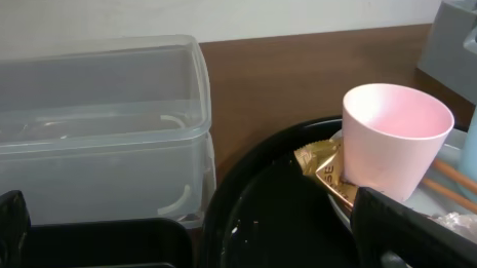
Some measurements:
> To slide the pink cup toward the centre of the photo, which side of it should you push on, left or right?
right
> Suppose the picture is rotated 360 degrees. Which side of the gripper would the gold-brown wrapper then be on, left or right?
right
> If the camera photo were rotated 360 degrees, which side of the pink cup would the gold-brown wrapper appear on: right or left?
left
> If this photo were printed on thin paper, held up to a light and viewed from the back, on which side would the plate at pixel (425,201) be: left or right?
left
